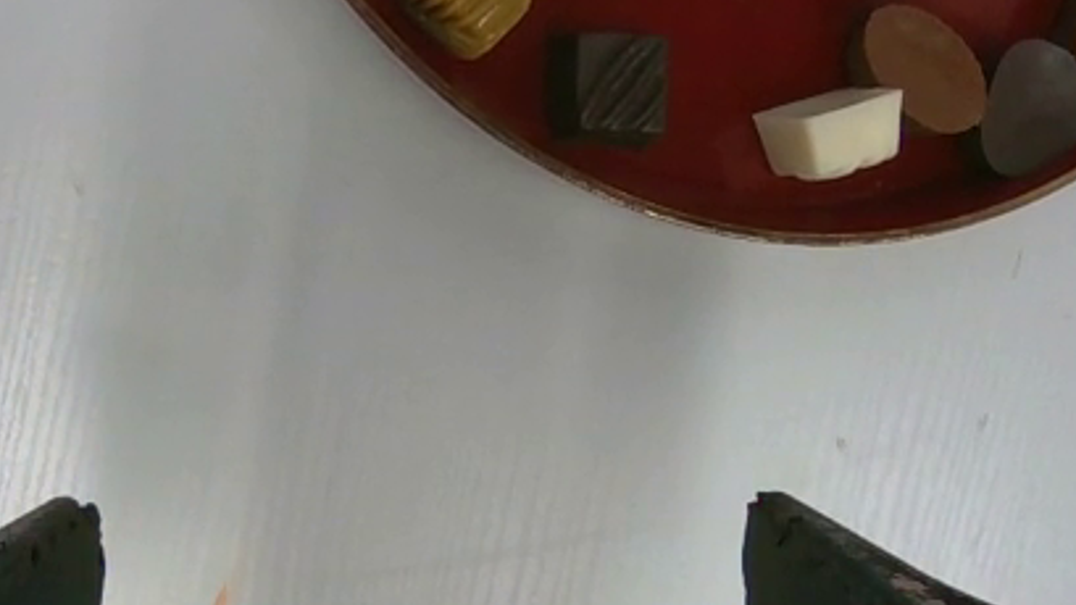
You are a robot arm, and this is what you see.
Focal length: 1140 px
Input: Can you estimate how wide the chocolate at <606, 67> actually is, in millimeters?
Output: Roughly 28 mm.
